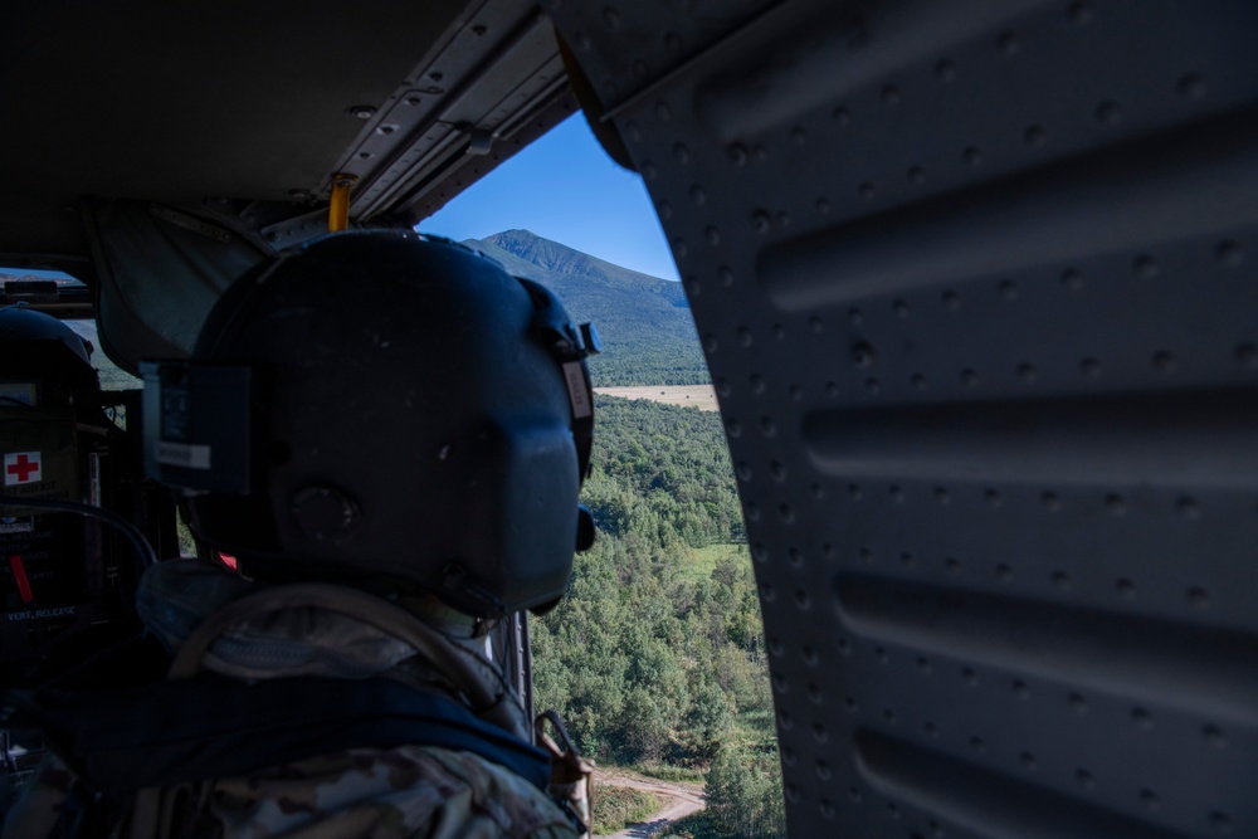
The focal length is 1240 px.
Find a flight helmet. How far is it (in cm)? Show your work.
Location: (395, 424)
Opposite edges: (146, 367), (580, 481)
Apparent span = √((580 - 146)² + (481 - 367)²) = 449 px
True span ≈ 32.0 cm
Depth = focal length · true span / apparent span = 1240 · 32.0 / 449 = 88.4 cm
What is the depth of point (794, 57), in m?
0.68
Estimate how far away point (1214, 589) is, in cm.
59.4
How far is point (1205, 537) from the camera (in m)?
0.59
